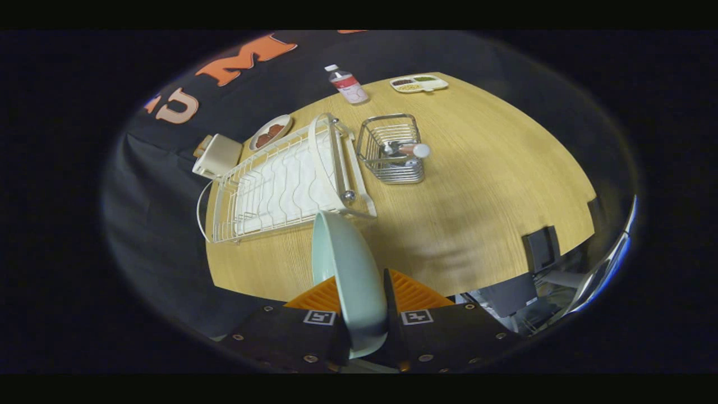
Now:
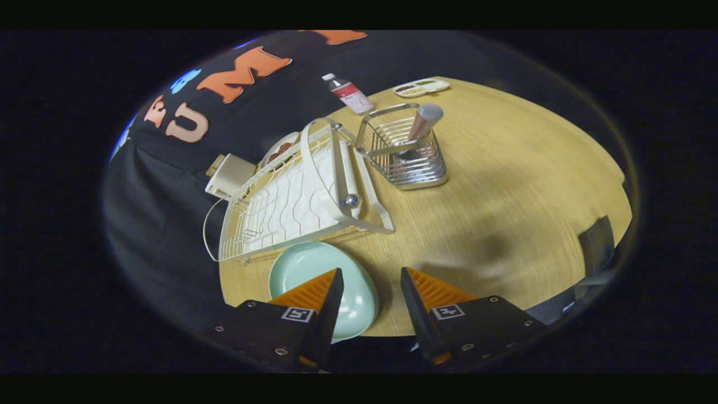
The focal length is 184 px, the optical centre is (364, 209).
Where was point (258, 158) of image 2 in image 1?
[245, 137]
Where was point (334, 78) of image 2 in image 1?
[336, 69]
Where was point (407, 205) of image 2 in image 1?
[389, 196]
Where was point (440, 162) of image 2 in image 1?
[421, 168]
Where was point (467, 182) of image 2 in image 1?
[439, 184]
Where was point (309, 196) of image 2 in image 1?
[303, 181]
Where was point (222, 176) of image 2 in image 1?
[210, 157]
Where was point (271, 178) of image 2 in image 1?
[265, 162]
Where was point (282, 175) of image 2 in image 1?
[276, 160]
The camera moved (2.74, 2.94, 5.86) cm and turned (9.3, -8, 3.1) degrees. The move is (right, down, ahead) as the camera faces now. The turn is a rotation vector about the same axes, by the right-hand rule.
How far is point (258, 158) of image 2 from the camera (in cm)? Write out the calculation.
In image 1: (245, 137)
Lens distortion: too large to triangulate
Estimated depth: about 75.8 cm
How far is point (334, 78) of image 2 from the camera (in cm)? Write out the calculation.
In image 1: (336, 69)
Lens distortion: too large to triangulate
Estimated depth: about 32.3 cm
